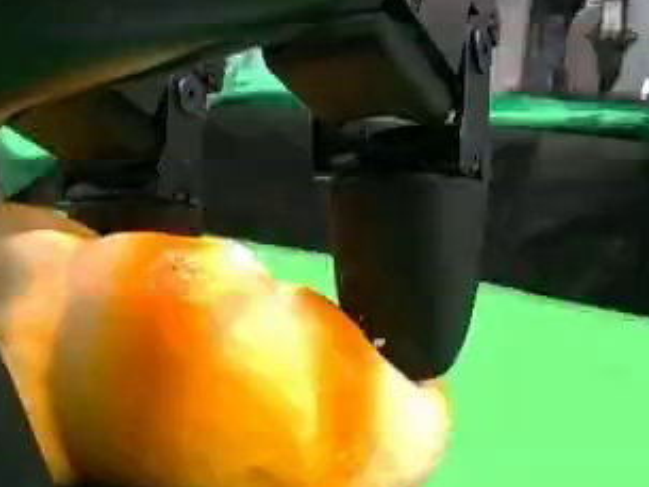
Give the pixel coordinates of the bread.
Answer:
[213,377]

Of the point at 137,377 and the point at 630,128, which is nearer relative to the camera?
the point at 137,377

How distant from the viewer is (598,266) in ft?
2.608

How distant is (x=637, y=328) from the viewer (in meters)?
0.445

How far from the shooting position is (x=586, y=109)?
0.841m

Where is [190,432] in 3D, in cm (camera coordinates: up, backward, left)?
(-2.4, -11.0, 1.7)

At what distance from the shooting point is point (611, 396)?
0.337 metres

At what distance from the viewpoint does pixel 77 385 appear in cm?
11.1

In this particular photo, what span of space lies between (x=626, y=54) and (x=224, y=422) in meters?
1.482

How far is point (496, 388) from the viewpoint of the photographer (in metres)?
0.339

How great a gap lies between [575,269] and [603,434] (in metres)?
0.530

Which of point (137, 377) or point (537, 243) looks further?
point (537, 243)

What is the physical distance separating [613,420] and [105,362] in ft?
0.807

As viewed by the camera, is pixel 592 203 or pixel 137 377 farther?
pixel 592 203

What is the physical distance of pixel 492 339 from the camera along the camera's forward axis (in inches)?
16.23

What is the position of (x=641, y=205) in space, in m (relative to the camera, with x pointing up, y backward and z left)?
(0.036, -0.773, -0.298)

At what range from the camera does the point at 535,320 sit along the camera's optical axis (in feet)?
1.494

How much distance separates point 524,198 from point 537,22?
132.15 inches
